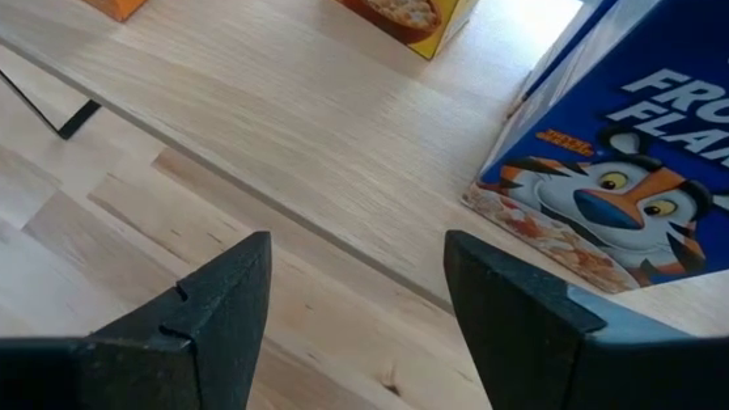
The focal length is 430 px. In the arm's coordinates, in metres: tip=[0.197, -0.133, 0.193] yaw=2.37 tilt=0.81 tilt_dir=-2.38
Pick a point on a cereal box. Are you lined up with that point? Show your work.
Cereal box: pixel (605, 182)
Where the gripper would land if lowered vertically: (325, 329)
Gap right in the image ≈ 0.075 m
Gap up in the image ≈ 0.023 m
Image right, in the arm's axes = (cos(yaw), sin(yaw)) = (cos(2.37), sin(2.37)) = (-0.717, 0.697)
Image up, in the arm's axes = (-sin(yaw), cos(yaw)) = (-0.697, -0.717)
Move = gap right * image right + gap up * image up = 0.075 * (-0.717, 0.697) + 0.023 * (-0.697, -0.717) = (-0.070, 0.036) m
Goal = tip + move = (0.197, -0.133) + (-0.070, 0.036) = (0.127, -0.097) m
Distance to move = sqrt((-0.070)^2 + 0.036^2) = 0.079 m
Lined up (within 0.02 m)? 0.079 >= 0.02, so no
